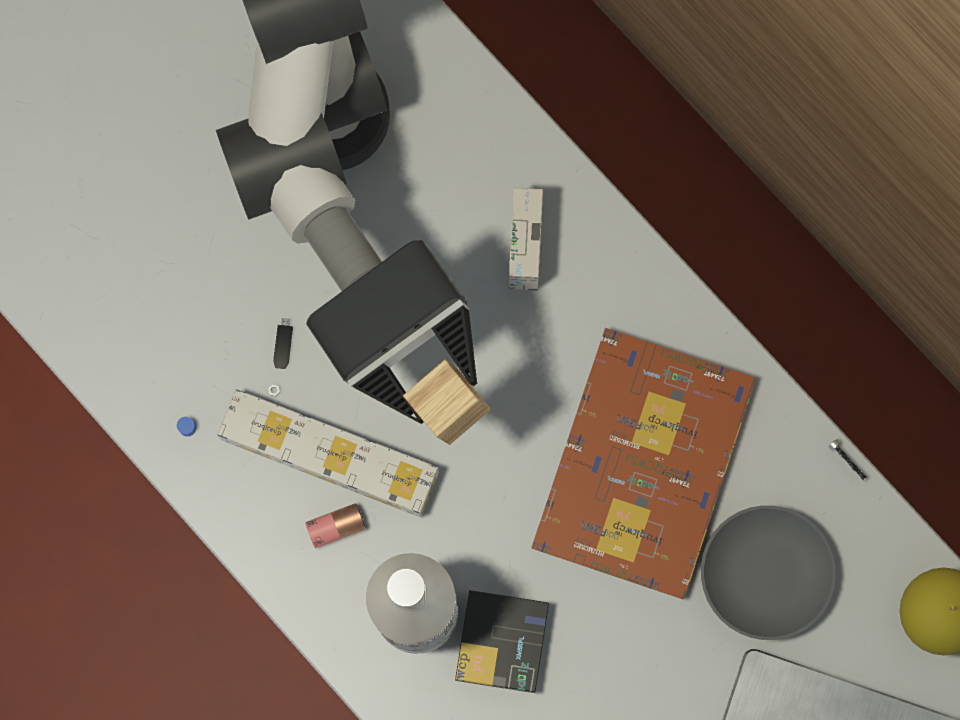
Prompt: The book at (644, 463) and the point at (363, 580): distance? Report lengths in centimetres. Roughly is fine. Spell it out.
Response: Twenty-eight centimetres.

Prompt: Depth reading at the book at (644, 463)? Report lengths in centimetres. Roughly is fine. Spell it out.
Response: Two hundred forty-six centimetres.

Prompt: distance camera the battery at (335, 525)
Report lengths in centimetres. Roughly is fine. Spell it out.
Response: Two hundred forty-four centimetres.

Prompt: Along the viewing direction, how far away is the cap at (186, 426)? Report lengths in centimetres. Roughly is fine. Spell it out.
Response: Two hundred forty-seven centimetres.

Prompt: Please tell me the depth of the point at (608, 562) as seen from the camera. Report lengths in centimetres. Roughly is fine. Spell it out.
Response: Two hundred forty-four centimetres.

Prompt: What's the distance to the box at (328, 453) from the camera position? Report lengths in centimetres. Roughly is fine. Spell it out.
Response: Two hundred forty-four centimetres.

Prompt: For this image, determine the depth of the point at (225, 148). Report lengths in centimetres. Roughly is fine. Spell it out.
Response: Two hundred twenty-eight centimetres.

